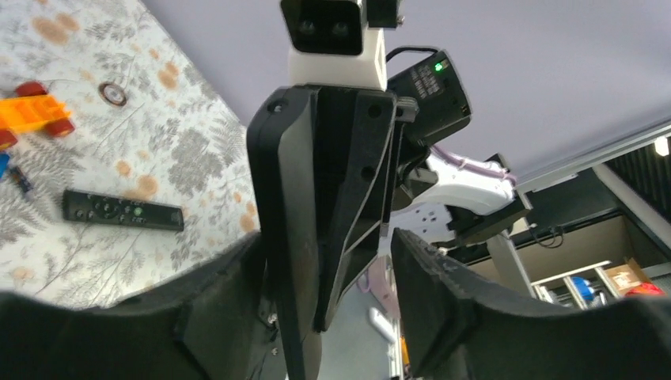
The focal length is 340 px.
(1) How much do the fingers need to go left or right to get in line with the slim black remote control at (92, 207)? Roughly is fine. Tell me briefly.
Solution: It comes to 287 mm to the left.
